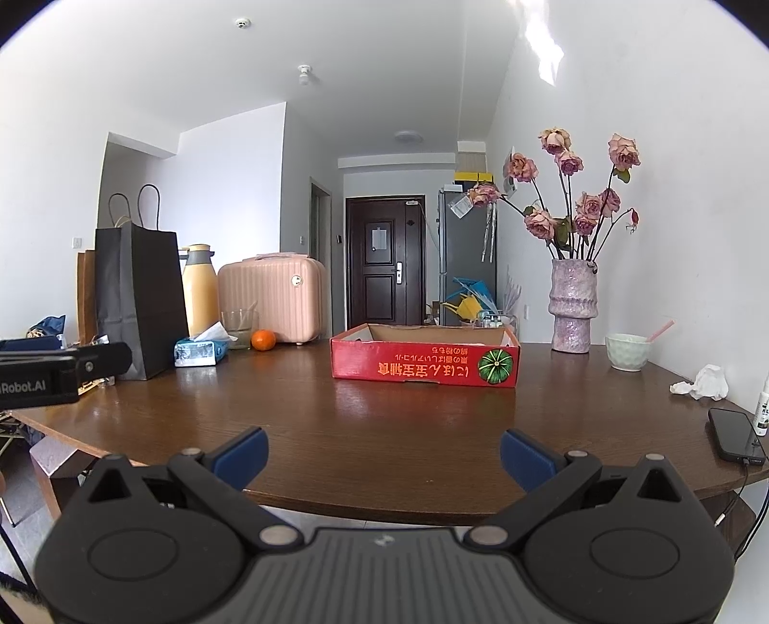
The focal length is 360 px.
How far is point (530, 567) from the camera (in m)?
0.045
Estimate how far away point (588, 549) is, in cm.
4.5
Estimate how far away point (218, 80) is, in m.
2.128
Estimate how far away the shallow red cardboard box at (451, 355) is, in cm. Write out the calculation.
Real size: about 31.7 cm
Edge pixels: (331, 350), (519, 358)
Apparent size = sqrt((519 - 331)^2 + (358 - 350)^2) = 188 px
Distance from the camera = focal length * real size / apparent size = 360 * 31.7 / 188 = 60.7 cm
